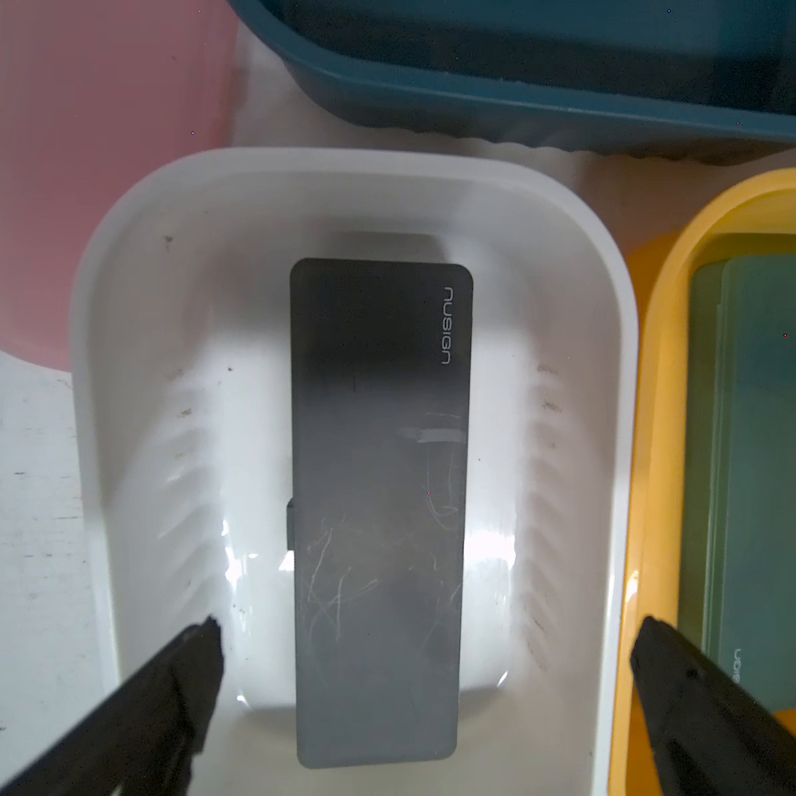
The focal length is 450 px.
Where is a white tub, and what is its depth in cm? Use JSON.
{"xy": [182, 291], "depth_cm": 16.4}
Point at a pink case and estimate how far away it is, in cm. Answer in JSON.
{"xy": [107, 75], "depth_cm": 15.6}
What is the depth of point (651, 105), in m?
0.128
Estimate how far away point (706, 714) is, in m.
0.074
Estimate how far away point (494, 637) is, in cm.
21.7
